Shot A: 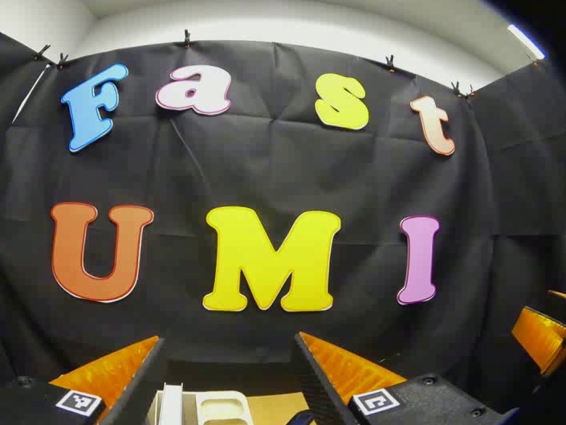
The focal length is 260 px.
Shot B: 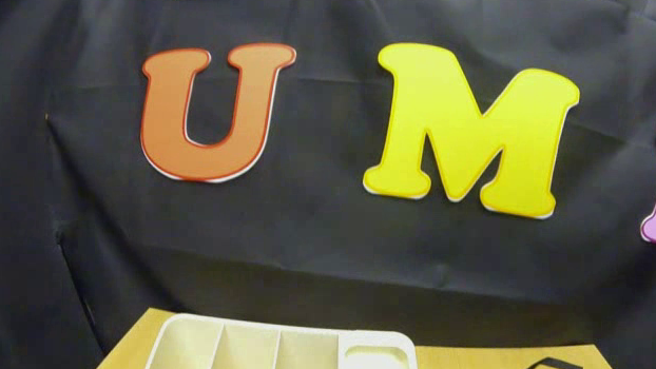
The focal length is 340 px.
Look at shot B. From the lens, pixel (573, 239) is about 481 mm away.
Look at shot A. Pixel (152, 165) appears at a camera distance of 597 mm.
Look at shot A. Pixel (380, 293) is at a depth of 657 mm.
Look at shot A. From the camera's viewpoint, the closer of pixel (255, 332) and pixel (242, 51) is pixel (255, 332).
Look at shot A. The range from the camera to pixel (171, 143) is 615 mm.
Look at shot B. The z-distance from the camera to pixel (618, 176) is 440 mm.
